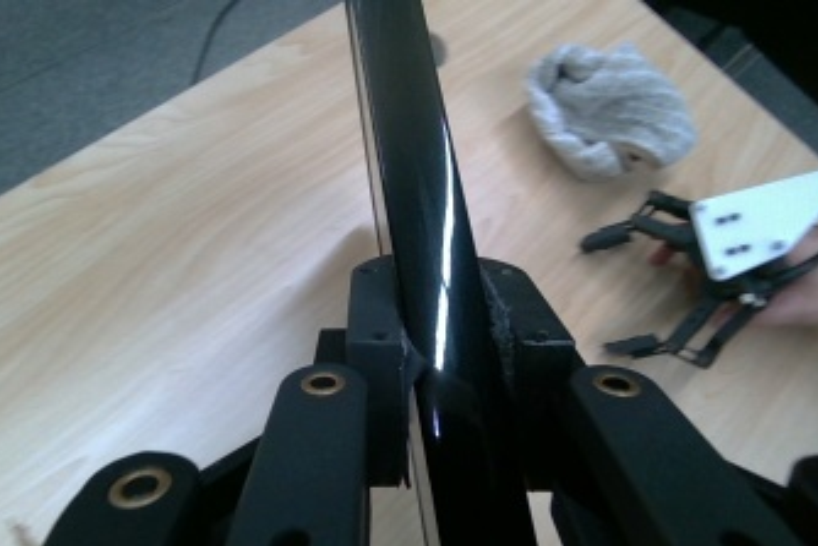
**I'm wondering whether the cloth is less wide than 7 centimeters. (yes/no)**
no

